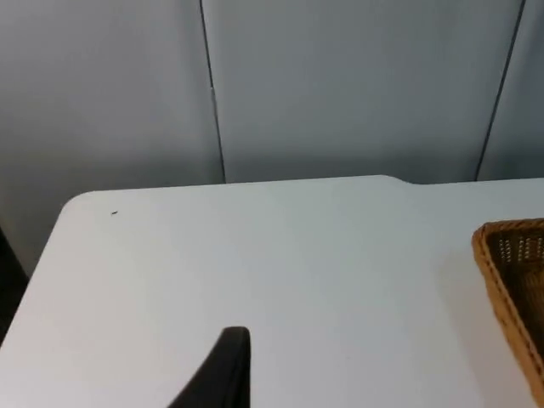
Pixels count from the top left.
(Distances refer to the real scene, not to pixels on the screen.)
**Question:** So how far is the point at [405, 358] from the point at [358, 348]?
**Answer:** 0.049 m.

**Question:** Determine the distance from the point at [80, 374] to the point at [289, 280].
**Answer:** 0.247 m.

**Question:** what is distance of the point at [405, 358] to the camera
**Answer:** 0.541 m.

